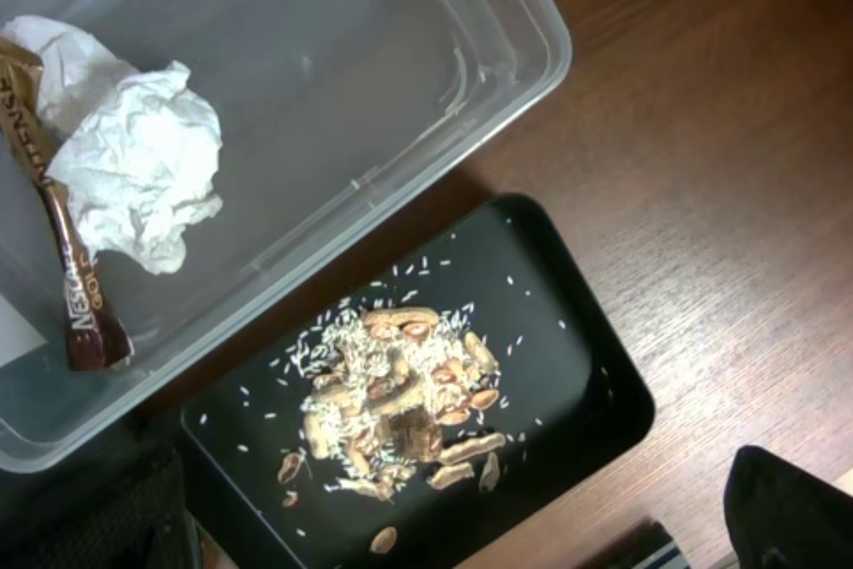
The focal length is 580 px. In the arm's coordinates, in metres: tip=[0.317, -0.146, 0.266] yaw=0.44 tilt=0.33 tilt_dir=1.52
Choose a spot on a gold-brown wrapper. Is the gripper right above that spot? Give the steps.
Gold-brown wrapper: at (2, 68)
Spot straight below the gripper: (384, 257)
Gap right in the image ≈ -0.182 m
Gap up in the image ≈ 0.100 m
Image right, in the arm's axes = (cos(yaw), sin(yaw)) = (cos(0.44), sin(0.44)) = (0.905, 0.426)
Image up, in the arm's axes = (-sin(yaw), cos(yaw)) = (-0.426, 0.905)
Move = gap right · image right + gap up · image up = -0.182 · (0.905, 0.426) + 0.100 · (-0.426, 0.905) = (-0.207, 0.013) m
Target = tip + move = (0.317, -0.146) + (-0.207, 0.013) = (0.110, -0.133) m
Length of the move = √((-0.207)² + 0.013²) = 0.207 m
Lined up (within 0.02 m)? 0.207 ≥ 0.02, so no
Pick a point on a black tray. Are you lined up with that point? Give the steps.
Black tray: at (571, 386)
Spot straight below the gripper: (384, 257)
Gap right in the image ≈ 0.127 m
Gap up in the image ≈ -0.092 m
Image right, in the arm's axes = (cos(yaw), sin(yaw)) = (cos(0.44), sin(0.44)) = (0.905, 0.426)
Image up, in the arm's axes = (-sin(yaw), cos(yaw)) = (-0.426, 0.905)
Move = gap right · image right + gap up · image up = 0.127 · (0.905, 0.426) + (-0.092) · (-0.426, 0.905) = (0.154, -0.029) m
Target = tip + move = (0.317, -0.146) + (0.154, -0.029) = (0.471, -0.175) m
Length of the move = √(0.154² + (-0.029)²) = 0.157 m
Lined up (within 0.02 m)? 0.157 ≥ 0.02, so no
